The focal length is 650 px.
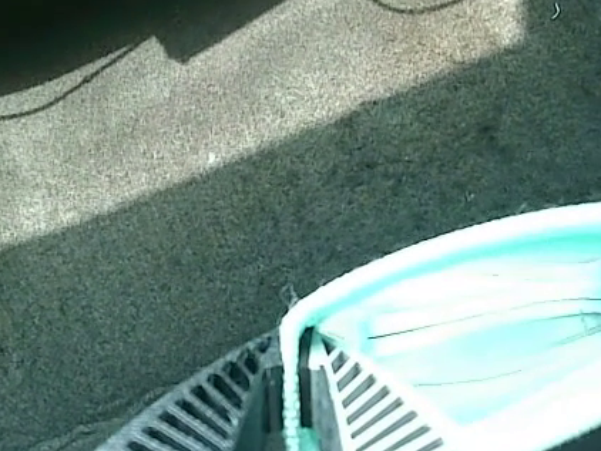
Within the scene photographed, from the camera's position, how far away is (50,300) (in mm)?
299

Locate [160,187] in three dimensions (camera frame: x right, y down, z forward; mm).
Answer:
(-62, -17, 292)

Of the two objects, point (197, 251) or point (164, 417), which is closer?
point (164, 417)

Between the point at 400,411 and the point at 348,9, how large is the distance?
0.707ft

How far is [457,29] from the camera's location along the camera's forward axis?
0.275 metres

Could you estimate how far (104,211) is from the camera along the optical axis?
0.295m

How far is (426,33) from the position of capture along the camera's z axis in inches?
10.87

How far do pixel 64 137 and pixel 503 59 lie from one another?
194 mm

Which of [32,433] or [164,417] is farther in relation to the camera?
[32,433]

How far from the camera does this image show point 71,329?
0.979 ft

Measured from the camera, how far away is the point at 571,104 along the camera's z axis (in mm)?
270

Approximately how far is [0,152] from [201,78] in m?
0.097

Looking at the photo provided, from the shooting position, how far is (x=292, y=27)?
0.283 m

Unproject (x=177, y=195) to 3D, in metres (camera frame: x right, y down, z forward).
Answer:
(-0.054, -0.013, 0.291)

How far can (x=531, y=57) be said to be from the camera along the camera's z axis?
272 millimetres

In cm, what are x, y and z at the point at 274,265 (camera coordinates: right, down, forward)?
(-1.2, 1.8, 28.6)

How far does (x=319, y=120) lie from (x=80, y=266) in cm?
12.6

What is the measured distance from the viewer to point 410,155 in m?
0.278

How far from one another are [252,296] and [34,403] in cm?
11.2

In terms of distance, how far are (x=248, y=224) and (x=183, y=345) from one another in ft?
0.204
